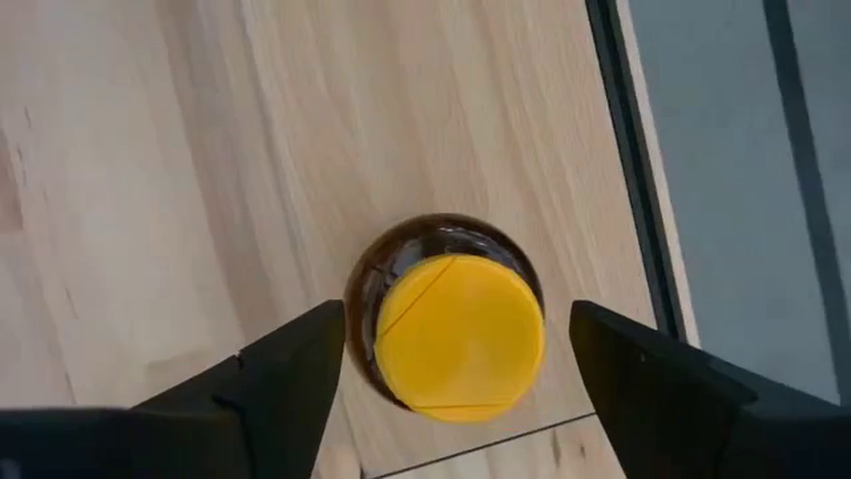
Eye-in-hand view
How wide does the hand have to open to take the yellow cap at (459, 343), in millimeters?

roughly 48 millimeters

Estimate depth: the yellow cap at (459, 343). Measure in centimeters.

roughly 12.2 centimeters

